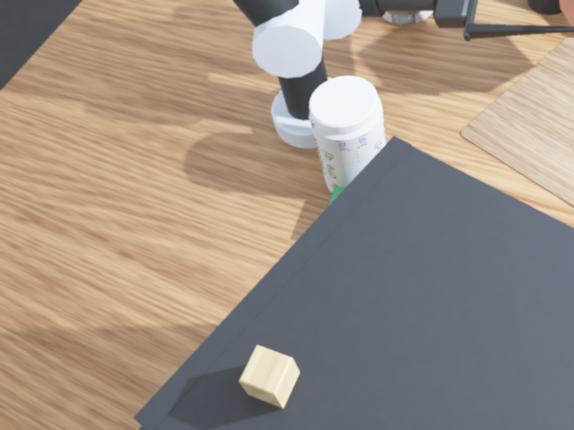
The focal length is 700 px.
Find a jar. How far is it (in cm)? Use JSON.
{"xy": [346, 127], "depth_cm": 77.0}
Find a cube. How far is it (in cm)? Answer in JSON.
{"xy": [269, 376], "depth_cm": 41.5}
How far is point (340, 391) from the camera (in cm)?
42.7
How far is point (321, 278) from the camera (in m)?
0.474
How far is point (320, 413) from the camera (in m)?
0.422
